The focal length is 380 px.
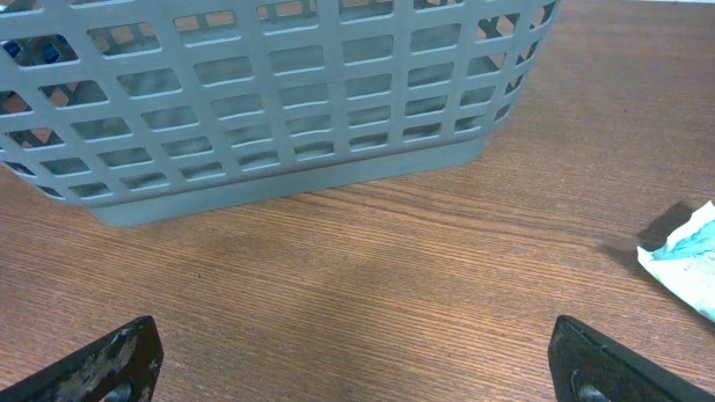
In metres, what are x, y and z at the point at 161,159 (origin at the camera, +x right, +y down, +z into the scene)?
(-0.121, -0.026, 0.231)

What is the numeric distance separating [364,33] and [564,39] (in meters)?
0.355

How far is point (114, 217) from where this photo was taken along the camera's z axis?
274 mm

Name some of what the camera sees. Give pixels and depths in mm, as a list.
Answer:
- pouch (692, 263): 211 mm

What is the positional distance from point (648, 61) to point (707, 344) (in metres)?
0.314

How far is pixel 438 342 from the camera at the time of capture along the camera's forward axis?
0.706 feet

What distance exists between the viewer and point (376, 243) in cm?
26.1

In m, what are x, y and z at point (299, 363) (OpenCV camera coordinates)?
(-0.033, 0.092, 0.212)

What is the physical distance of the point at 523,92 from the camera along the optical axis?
36.8 cm

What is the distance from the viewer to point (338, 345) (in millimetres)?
217

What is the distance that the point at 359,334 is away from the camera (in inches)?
8.70

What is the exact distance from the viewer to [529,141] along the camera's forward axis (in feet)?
1.049

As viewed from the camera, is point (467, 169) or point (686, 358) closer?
point (686, 358)

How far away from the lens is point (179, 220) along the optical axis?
0.286m

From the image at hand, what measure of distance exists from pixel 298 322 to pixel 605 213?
226 mm

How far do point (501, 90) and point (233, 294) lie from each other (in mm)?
217

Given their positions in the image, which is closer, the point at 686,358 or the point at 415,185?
the point at 686,358

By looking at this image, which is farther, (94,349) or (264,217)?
(264,217)
